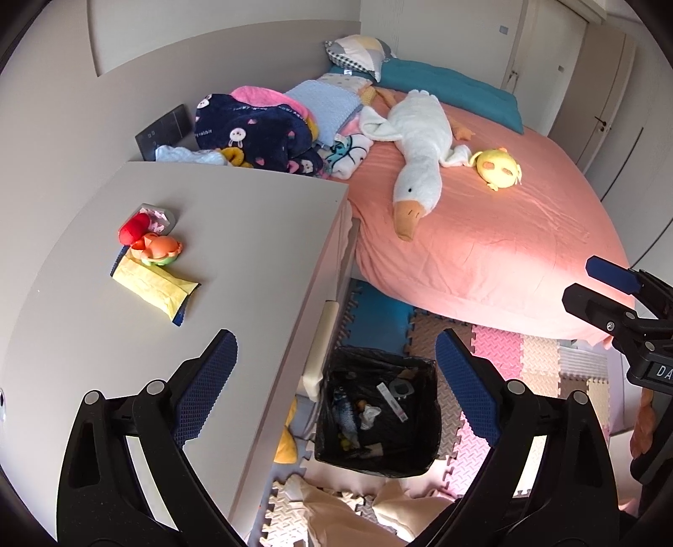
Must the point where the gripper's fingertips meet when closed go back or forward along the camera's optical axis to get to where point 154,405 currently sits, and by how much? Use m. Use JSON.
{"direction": "back", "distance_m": 0.075}

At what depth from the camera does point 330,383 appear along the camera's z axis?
728 mm

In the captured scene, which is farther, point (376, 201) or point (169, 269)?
point (376, 201)

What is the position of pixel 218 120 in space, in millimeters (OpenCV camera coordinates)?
(-281, -347, 493)

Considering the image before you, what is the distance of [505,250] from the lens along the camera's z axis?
2.313 feet

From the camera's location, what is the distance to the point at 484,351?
0.948 meters

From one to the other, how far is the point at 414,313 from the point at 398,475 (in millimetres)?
673

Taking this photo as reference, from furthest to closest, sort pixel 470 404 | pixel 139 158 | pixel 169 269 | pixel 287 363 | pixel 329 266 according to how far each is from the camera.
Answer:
pixel 139 158, pixel 329 266, pixel 169 269, pixel 287 363, pixel 470 404

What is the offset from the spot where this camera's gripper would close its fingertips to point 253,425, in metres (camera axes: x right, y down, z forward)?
(-0.067, 0.092, 0.042)

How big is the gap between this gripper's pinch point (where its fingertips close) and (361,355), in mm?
658

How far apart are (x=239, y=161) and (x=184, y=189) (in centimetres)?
18.5

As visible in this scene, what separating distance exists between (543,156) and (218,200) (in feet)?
5.918

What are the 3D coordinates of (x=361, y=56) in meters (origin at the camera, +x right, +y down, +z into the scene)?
(0.152, -1.335, 1.228)

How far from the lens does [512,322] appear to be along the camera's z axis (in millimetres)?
898

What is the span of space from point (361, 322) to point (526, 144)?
60.19 inches

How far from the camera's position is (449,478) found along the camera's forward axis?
2.157ft

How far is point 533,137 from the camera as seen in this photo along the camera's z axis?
4.388ft

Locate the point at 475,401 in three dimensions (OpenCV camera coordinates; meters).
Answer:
(0.047, 0.045, 0.071)

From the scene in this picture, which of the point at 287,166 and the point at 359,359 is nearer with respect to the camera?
the point at 287,166

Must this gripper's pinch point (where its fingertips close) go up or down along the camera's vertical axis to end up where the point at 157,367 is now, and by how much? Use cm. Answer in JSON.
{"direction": "down", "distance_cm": 5.9}

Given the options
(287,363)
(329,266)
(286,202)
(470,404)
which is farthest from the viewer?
(329,266)

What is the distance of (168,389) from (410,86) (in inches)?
72.88

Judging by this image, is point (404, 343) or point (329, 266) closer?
point (329, 266)

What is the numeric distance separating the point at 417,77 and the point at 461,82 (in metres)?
0.328

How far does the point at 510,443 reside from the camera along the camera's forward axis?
0.044 metres

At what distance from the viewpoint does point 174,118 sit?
47.5 cm

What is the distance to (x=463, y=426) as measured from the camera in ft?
2.547
